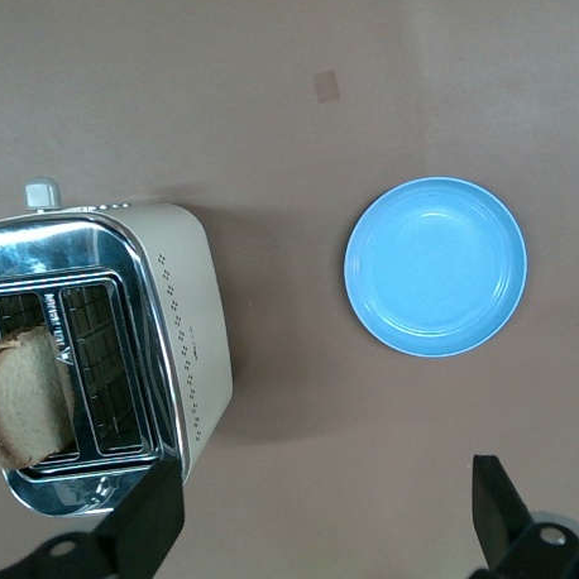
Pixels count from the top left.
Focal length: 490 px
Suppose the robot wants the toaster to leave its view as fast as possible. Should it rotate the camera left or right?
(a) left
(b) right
(b)

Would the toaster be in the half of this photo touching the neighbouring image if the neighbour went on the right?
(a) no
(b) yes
(a)

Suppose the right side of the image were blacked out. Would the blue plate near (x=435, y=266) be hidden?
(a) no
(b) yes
(b)

